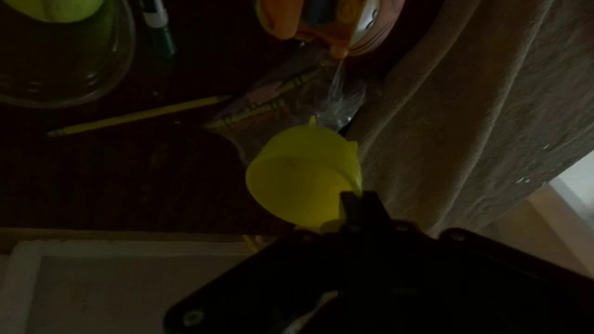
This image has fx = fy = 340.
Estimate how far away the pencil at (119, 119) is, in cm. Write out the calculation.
True span ≈ 17.3 cm
Endpoints: (47, 135), (230, 96)
Span in the image = √((230 − 47)² + (135 − 96)²) = 187 px
Depth = focal length × true span / span in the image = 340 × 17.3 / 187 = 31.5 cm
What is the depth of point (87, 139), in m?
0.34
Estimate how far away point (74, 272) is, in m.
1.46
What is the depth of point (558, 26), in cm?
38.1
